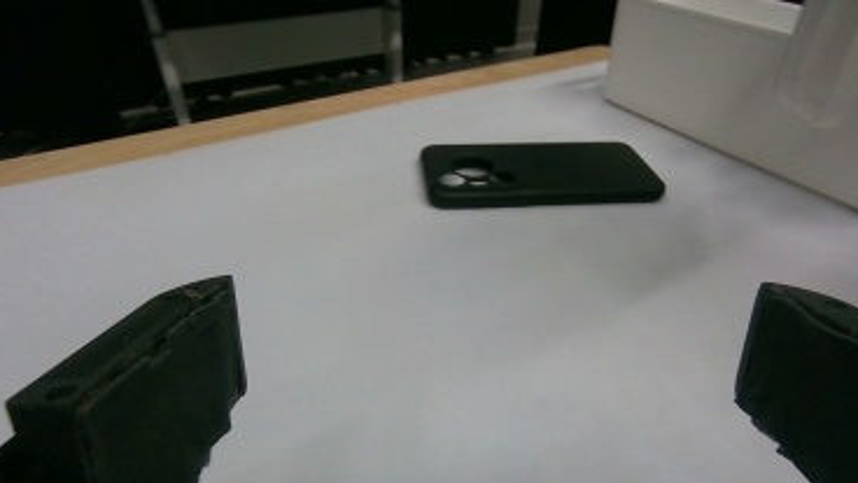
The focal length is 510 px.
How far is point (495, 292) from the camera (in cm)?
26.6
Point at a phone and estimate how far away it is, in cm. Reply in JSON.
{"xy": [481, 176], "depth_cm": 34.8}
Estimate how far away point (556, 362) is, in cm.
23.0
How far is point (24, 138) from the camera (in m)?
1.581
